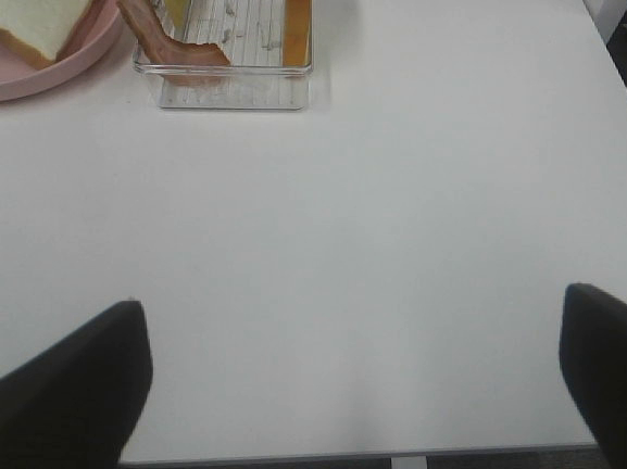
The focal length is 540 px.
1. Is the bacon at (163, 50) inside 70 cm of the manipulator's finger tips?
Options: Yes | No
Yes
